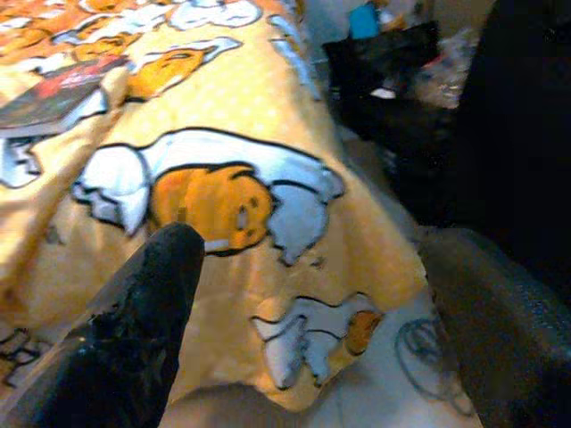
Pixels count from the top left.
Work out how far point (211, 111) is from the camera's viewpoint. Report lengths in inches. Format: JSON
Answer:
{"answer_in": 16.6}
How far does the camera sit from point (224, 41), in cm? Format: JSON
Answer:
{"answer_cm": 56.0}
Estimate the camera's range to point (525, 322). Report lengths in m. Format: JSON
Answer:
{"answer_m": 0.063}
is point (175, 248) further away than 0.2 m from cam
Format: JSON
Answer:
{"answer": false}
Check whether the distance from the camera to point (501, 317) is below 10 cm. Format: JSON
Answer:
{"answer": true}
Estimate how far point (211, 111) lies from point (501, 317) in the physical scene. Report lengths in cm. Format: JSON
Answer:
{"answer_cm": 39.9}
